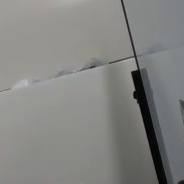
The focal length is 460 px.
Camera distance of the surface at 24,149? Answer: 1.11 meters
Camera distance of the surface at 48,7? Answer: 1.30 meters
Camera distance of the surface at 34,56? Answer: 1.28 meters
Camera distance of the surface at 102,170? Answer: 1.09 meters
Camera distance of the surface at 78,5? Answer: 1.29 meters
